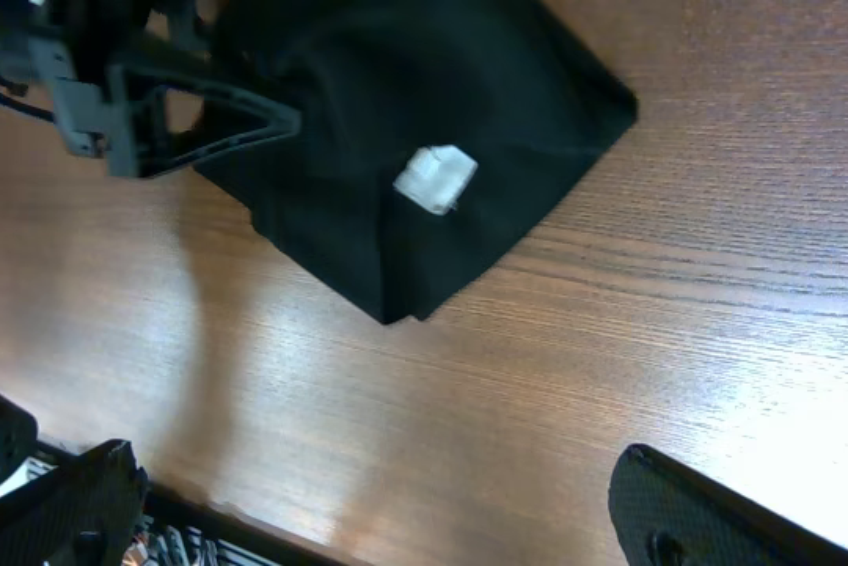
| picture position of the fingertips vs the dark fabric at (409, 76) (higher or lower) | lower |
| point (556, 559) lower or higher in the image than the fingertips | lower |
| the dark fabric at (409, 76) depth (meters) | 0.266 |
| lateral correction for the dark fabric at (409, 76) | right |
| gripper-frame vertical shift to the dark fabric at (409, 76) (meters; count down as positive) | -0.058 |
